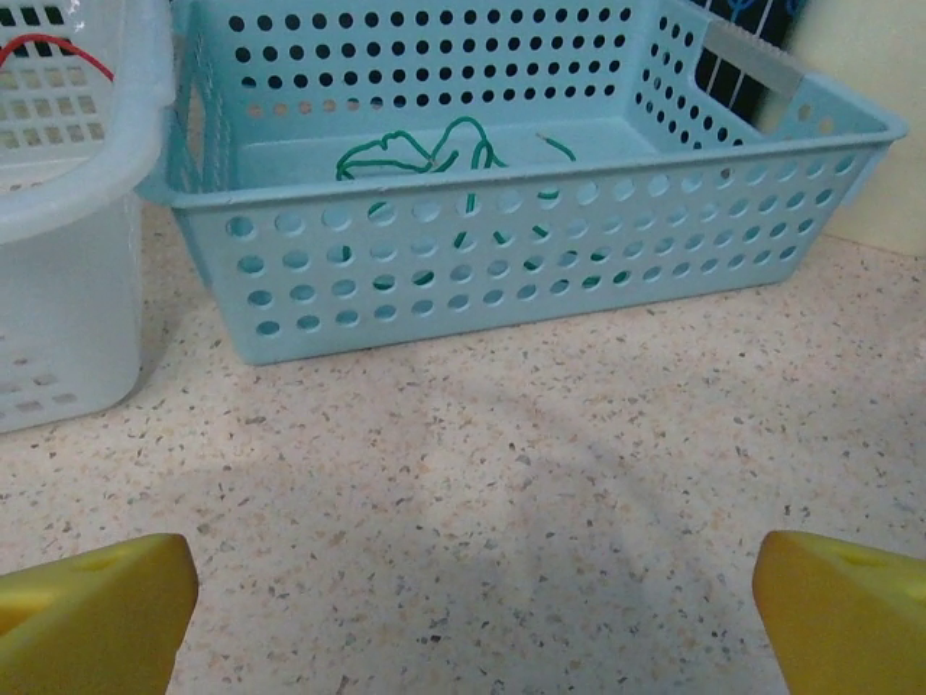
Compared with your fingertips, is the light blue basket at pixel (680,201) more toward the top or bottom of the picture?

top

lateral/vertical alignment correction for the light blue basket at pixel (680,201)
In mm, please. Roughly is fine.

right: 83 mm and up: 27 mm

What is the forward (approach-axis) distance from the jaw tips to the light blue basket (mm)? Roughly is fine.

158 mm

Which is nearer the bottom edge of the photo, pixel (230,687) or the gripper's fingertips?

pixel (230,687)

